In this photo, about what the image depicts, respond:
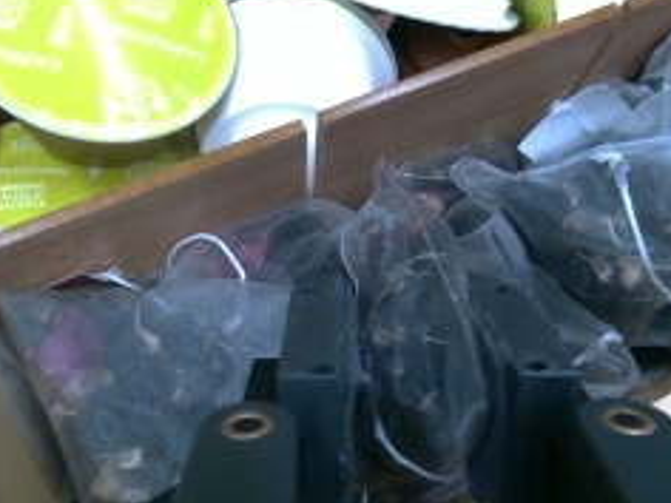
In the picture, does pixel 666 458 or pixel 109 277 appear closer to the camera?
pixel 666 458

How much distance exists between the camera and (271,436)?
6.5cm

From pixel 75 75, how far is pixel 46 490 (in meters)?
0.073

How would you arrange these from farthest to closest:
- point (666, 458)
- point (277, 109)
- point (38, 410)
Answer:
point (277, 109) → point (38, 410) → point (666, 458)

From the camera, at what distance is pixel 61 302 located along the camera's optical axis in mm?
106

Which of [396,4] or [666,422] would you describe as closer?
[666,422]

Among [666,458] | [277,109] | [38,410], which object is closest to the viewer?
[666,458]

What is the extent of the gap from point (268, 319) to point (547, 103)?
0.249 feet

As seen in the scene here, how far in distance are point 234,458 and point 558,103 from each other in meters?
0.092

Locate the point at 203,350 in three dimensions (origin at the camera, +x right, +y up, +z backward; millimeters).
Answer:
(-23, -18, -110)

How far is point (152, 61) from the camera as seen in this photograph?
12.2cm

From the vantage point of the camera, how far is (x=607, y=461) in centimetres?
5.9

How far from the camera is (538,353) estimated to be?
7.5 cm

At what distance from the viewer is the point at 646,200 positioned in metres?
0.107

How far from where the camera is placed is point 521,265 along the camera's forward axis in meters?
0.113

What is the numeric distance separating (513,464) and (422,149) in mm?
72

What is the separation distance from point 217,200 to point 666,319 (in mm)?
90

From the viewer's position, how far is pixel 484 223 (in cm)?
11.2

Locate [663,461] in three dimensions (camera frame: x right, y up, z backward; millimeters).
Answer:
(32, -21, -59)

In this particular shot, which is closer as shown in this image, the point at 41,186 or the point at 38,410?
the point at 38,410

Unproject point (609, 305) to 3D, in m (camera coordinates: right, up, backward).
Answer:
(0.051, -0.010, -0.114)

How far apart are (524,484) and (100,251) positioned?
7.8cm

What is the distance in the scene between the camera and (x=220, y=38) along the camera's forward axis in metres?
0.130
